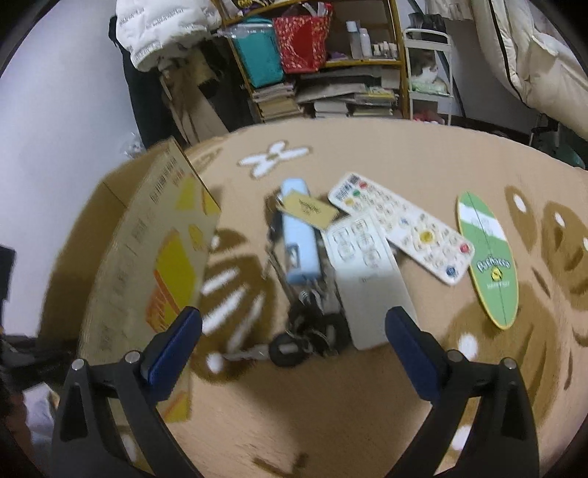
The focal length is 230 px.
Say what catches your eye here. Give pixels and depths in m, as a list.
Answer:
- green oval board (487, 257): 0.144 m
- white remote (368, 279): 0.157 m

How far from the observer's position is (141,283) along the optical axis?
13.1 centimetres

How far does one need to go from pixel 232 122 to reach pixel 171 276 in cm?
102.8

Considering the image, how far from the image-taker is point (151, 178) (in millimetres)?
148

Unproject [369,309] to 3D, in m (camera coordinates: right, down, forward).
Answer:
(0.053, 0.046, 0.149)

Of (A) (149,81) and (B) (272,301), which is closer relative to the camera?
(B) (272,301)

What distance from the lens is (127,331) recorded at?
11.0 cm

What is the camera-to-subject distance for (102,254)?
20.6 cm

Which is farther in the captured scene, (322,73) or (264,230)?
(322,73)

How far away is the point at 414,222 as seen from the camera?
172 millimetres

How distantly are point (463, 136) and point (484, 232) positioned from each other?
207 mm

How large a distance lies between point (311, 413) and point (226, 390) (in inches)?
2.75

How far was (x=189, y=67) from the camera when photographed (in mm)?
684

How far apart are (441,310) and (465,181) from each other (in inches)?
6.41

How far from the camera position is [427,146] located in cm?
25.3

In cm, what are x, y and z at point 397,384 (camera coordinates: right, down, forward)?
(7.1, 9.7, 12.2)

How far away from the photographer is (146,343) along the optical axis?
12.4 centimetres

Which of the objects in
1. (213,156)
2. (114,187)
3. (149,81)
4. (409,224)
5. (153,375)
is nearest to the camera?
(153,375)
